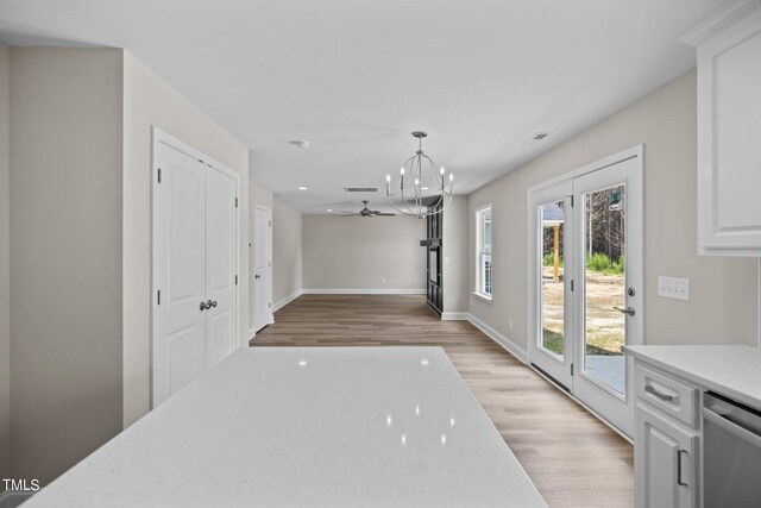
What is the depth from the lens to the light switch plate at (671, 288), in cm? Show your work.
Edge pixels: (657, 288), (689, 288)
Actual span parallel to the image plane ≈ 18.9 cm
Span in the image = 689 - 657 = 32 px
Focal length ≈ 390 px
Distance from the camera = focal length · actual span / span in the image = 390 · 18.9 / 32 = 230.3 cm
